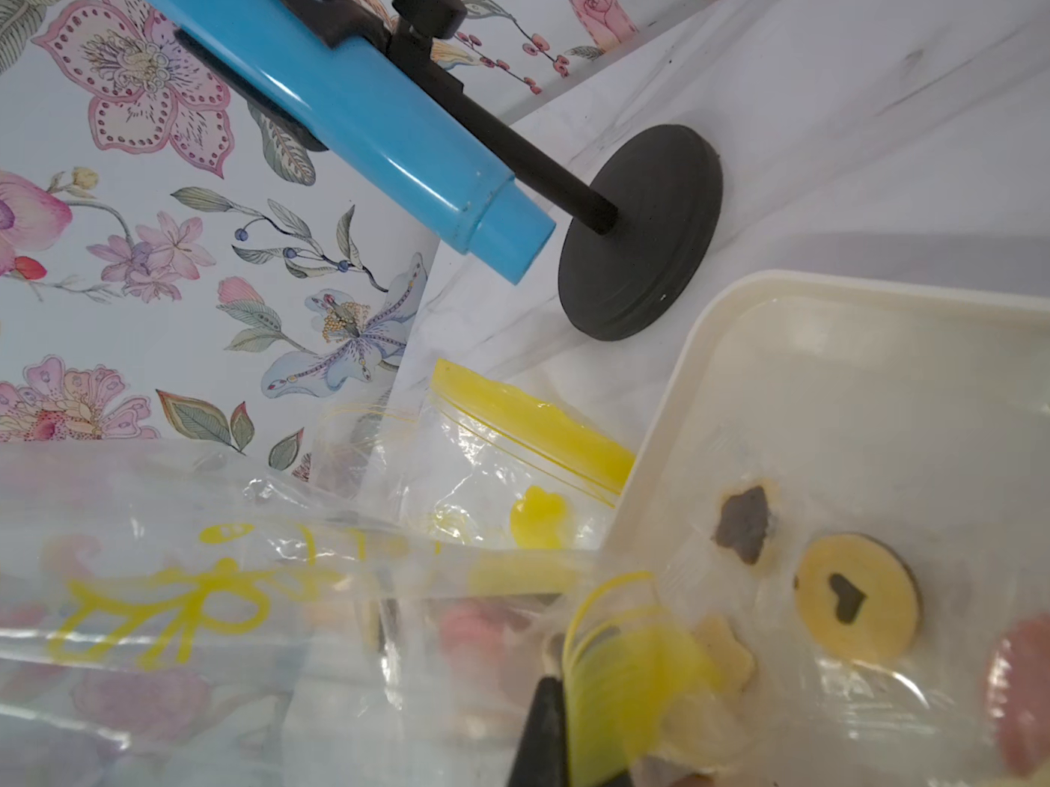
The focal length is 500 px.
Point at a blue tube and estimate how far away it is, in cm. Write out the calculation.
Pixel: (343, 92)
Edges: (327, 146), (393, 65)
Size in the image = √((393 - 327)² + (146 - 65)²) = 104 px
True size ≈ 3.0 cm
Distance = focal length × true size / size in the image = 500 × 3.0 / 104 = 14.4 cm
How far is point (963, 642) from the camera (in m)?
0.12
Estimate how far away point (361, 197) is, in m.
0.59
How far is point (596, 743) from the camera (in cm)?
7.6
